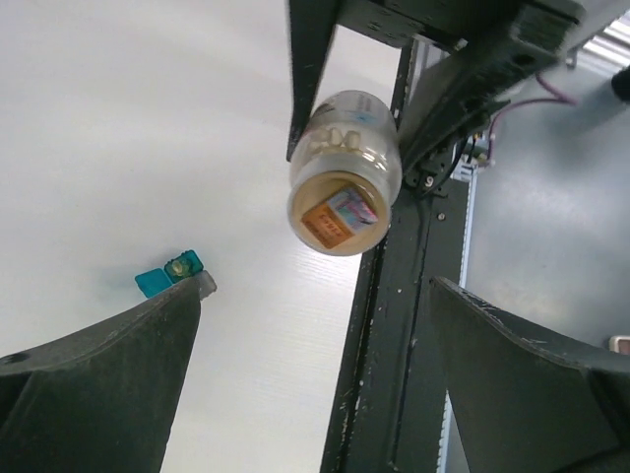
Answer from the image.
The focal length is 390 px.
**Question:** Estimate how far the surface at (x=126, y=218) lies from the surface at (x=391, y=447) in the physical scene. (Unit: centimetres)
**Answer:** 43 centimetres

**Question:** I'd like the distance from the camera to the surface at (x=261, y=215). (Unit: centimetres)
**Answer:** 50 centimetres

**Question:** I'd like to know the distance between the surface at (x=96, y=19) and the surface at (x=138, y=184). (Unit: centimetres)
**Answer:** 24 centimetres

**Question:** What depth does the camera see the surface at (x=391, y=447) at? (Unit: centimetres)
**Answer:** 47 centimetres

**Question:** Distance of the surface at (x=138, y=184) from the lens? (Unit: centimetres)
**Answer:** 48 centimetres

